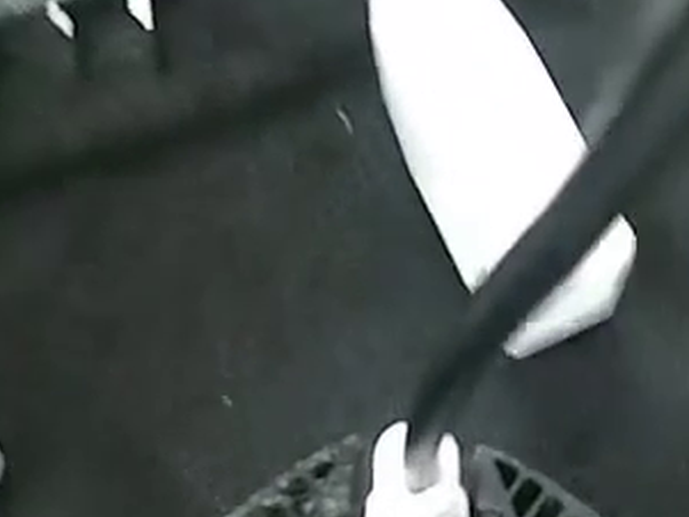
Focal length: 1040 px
From the lens, the point at (328, 193) is about 17 cm away.
The camera's distance to the point at (104, 191) comes out to 17 cm.
Relative to the camera, the point at (642, 451) sits at a depth of 16 cm.
